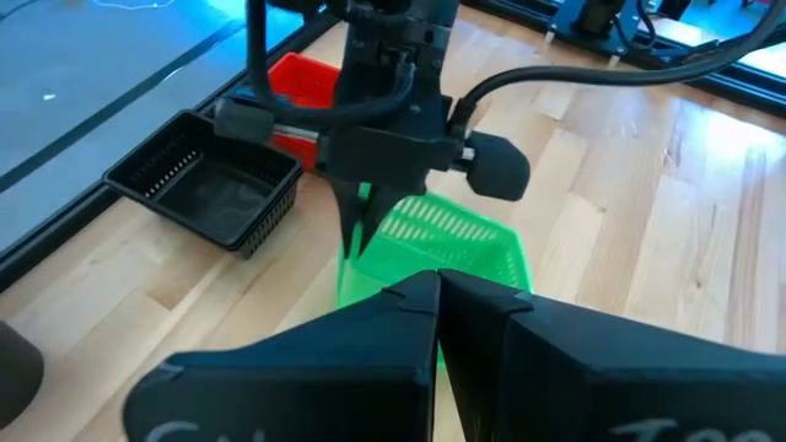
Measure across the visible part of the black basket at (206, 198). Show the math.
Real span ≈ 15.6 cm
Edges: (143, 142), (282, 216)
Span in the image = √((282 − 143)² + (216 − 142)²) = 157 px
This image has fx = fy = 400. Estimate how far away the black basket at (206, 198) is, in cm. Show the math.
Depth = focal length × real span ÷ span in the image = 400 × 15.6 ÷ 157 = 39.7 cm
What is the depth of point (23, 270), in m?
0.362
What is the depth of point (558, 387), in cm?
4.3
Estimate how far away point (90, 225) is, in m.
0.393
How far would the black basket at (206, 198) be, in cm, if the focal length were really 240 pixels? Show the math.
Depth = focal length × real span ÷ span in the image = 240 × 15.6 ÷ 157 = 23.8 cm
